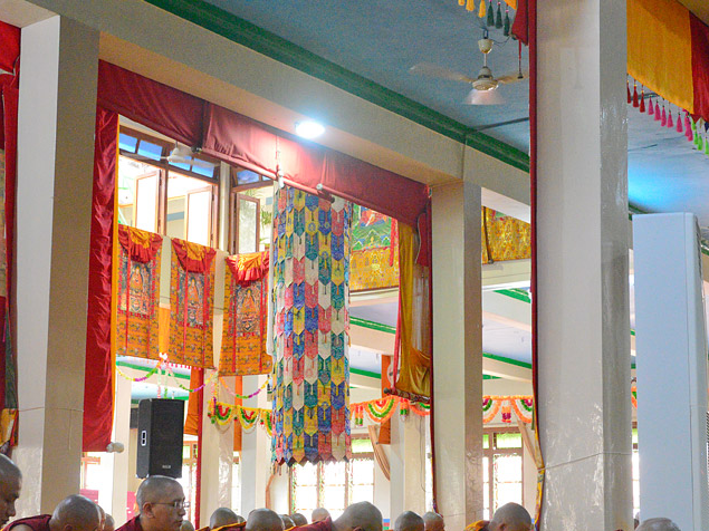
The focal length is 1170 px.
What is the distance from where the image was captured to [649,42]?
22.0ft

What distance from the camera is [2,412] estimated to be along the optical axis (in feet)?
20.9

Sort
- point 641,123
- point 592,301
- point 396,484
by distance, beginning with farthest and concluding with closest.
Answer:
point 396,484 > point 641,123 > point 592,301

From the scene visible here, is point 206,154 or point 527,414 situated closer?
point 206,154

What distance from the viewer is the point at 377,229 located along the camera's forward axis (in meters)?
13.9

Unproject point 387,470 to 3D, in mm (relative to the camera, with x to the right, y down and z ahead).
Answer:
(617, 3763, 21439)

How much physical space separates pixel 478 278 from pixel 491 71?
2.08 metres

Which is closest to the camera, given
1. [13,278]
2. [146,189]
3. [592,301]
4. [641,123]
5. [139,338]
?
[592,301]

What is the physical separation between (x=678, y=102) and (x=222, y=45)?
2942mm

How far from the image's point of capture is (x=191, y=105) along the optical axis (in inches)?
314

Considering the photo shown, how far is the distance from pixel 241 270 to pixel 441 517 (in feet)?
17.0

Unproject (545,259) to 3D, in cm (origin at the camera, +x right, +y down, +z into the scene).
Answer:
(91, -3, 554)

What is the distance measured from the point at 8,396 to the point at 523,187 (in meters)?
5.56

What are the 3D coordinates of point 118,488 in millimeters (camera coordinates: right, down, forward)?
(-3182, 3013, 15886)

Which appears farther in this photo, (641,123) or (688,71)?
(641,123)

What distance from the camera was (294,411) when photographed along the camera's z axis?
383 inches

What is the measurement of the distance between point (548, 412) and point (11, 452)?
2917mm

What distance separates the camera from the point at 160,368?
15021mm

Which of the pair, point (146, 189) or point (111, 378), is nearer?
point (111, 378)

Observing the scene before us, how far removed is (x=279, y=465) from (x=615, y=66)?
535 cm

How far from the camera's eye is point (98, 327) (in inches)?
282

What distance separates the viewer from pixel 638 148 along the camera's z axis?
34.2 ft

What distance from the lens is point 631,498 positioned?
5402mm
